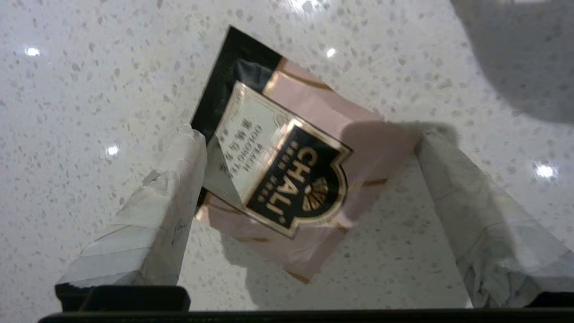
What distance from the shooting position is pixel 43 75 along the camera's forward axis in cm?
14.7

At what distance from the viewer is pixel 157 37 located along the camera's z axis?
13.1 centimetres

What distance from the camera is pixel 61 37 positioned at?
140 mm

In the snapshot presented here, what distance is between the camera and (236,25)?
123 millimetres

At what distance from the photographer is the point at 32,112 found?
15.5 cm

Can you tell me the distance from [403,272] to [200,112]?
123 mm

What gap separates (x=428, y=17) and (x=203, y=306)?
18.4 centimetres

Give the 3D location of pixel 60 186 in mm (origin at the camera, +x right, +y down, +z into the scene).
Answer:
(-131, 14, 165)

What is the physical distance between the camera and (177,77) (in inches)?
5.27

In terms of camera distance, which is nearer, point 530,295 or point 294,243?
point 530,295

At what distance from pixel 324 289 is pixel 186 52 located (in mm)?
134

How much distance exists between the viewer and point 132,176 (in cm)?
15.4

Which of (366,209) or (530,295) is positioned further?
(366,209)

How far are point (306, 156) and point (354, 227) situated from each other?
4.2 centimetres

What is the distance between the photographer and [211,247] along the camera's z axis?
15.6 centimetres

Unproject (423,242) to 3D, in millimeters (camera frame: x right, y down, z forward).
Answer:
(63, 38, 134)

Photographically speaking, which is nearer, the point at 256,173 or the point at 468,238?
the point at 468,238

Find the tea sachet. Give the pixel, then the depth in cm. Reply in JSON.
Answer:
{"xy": [287, 179], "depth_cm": 13.0}
